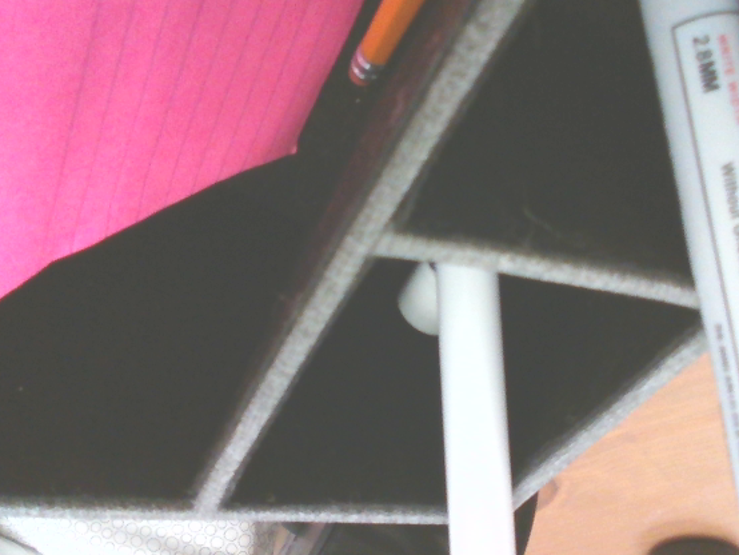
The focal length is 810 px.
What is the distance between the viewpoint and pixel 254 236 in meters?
0.227

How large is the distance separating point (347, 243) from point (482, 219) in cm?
2.2

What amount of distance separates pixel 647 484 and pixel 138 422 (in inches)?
8.28

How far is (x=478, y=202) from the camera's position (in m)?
0.123

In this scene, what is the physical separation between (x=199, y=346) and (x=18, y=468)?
0.159ft

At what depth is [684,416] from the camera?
0.913ft

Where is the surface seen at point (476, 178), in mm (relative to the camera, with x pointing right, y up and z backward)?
(17, 15, -125)

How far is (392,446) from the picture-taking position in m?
0.204

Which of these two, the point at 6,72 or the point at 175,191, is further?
the point at 175,191

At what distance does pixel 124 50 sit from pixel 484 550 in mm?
116

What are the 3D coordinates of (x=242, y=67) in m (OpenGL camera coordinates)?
(-0.027, 0.044, -0.172)

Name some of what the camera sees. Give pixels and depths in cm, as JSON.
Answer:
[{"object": "thick printed white marker", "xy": [736, 262], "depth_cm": 12.8}, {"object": "orange pencil", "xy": [390, 20], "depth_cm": 16.8}]

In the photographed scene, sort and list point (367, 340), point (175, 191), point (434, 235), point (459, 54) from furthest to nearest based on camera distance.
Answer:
point (367, 340)
point (175, 191)
point (434, 235)
point (459, 54)

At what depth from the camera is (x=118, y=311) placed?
0.194 meters

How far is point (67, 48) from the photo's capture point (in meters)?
0.122

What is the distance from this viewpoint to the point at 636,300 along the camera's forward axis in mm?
174

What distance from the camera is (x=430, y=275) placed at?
0.734ft

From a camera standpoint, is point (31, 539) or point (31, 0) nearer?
point (31, 0)
